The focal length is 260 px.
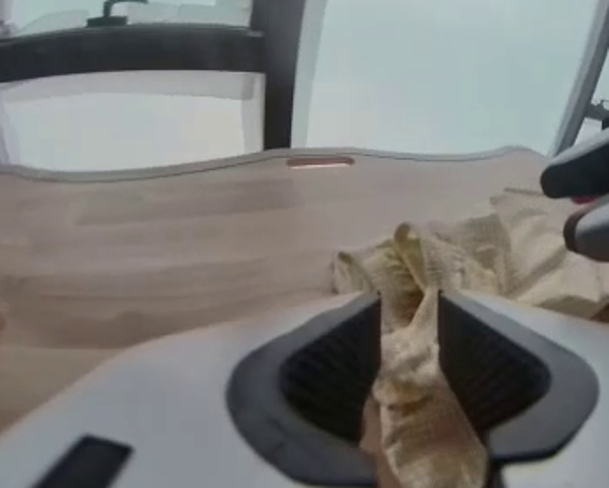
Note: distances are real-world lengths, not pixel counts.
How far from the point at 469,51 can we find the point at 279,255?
967 mm

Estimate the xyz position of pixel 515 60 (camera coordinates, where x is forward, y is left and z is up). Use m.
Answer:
(0.668, -0.835, 0.742)

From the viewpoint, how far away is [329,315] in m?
0.093

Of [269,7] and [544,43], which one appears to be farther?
[544,43]

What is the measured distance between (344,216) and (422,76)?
713 millimetres

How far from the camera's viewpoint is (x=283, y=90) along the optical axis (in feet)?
1.971

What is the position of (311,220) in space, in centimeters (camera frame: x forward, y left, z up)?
(33.1, -0.8, 2.8)

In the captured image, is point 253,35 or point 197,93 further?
point 197,93

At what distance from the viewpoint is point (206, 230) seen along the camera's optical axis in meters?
0.313

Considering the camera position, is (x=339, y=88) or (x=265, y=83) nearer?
(x=265, y=83)

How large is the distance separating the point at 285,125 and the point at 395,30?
451 mm

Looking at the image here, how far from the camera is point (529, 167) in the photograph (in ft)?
1.517

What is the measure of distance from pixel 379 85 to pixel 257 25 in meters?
0.419

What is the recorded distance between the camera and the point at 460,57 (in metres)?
0.655

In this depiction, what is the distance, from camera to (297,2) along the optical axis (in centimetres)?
45.8

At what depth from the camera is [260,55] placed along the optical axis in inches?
21.44

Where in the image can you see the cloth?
(409, 376)

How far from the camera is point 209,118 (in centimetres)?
69.4
